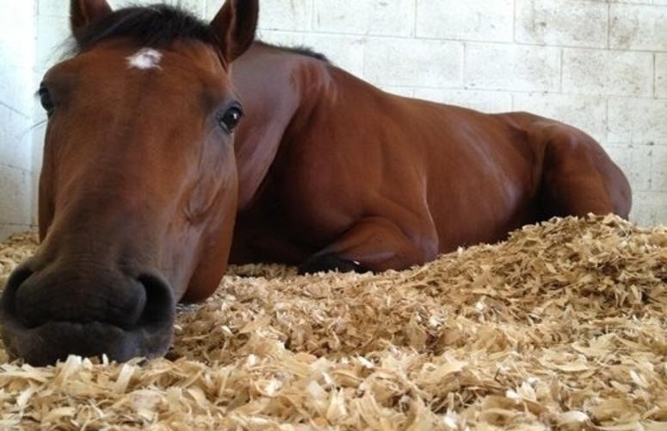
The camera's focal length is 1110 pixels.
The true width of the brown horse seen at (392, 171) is 0.64 m.
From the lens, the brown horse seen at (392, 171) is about 4.27 m away.
